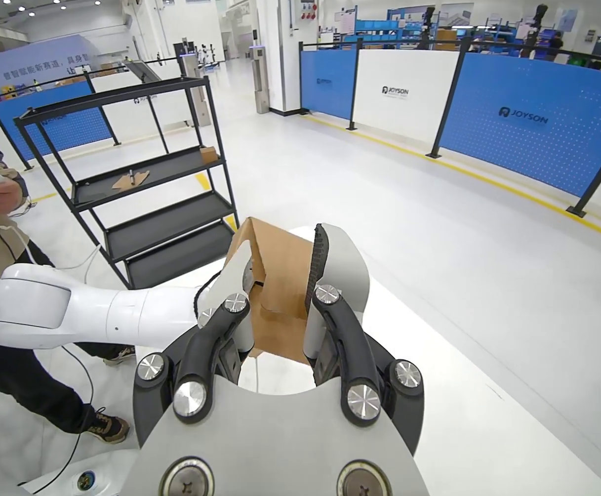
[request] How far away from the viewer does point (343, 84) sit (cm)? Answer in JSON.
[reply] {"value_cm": 342.3}
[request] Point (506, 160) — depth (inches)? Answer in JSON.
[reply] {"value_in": 92.6}
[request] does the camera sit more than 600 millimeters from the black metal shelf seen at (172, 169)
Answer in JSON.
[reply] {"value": true}
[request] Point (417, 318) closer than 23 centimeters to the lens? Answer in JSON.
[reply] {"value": false}
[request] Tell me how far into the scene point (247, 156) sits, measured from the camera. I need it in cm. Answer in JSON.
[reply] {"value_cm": 297.7}
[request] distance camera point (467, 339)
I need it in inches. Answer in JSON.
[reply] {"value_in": 48.6}
